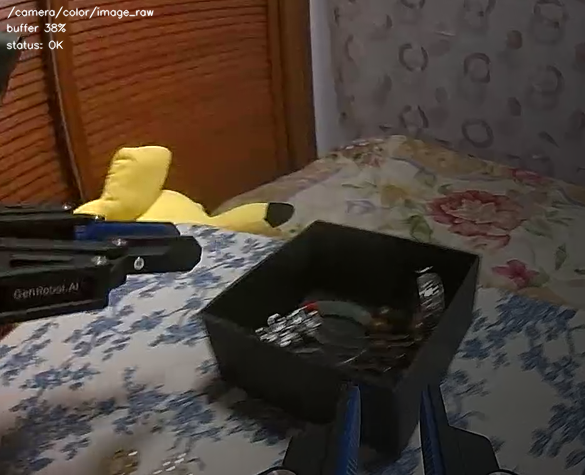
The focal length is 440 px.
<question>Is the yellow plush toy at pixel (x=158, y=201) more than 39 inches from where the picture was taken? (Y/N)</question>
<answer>N</answer>
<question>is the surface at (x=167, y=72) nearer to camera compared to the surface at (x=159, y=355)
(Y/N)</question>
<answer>N</answer>
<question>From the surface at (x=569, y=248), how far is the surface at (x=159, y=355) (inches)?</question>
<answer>36.1 inches</answer>
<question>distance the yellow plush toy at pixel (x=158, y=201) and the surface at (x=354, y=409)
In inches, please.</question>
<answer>27.9 inches</answer>
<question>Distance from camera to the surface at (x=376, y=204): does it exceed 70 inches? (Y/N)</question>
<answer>N</answer>
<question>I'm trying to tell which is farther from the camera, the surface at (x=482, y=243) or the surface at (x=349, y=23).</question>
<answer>the surface at (x=349, y=23)</answer>
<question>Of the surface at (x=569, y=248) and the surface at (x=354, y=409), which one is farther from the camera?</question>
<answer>the surface at (x=569, y=248)</answer>
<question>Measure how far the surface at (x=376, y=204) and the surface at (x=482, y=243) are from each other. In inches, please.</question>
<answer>12.2 inches</answer>
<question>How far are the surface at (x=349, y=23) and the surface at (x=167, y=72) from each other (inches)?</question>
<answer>55.7 inches</answer>
